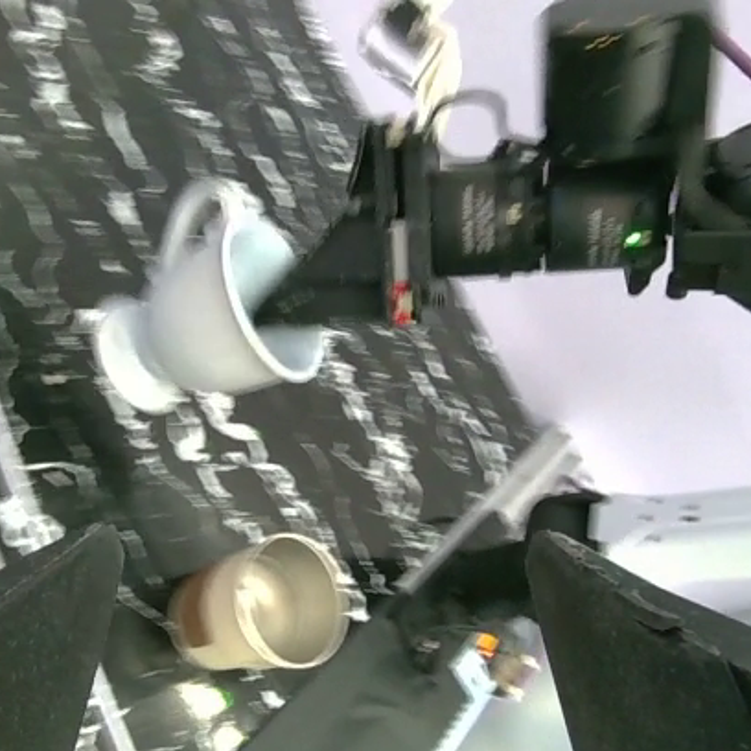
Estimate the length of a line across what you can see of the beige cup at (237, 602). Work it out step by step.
True size ~ 11.0 cm
Edge pixels: (169, 605), (346, 599)
Size in pixels = sqrt((346 - 169)**2 + (605 - 599)**2) = 177 px
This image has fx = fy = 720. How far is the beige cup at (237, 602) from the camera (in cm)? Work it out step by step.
Distance from the camera = focal length * true size / size in pixels = 720 * 11.0 / 177 = 44.7 cm
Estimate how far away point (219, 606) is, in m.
0.41
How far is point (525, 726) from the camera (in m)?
0.64
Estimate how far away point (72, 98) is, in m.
0.52
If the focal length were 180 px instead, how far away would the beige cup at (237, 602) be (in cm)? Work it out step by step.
Distance from the camera = focal length * true size / size in pixels = 180 * 11.0 / 177 = 11.2 cm
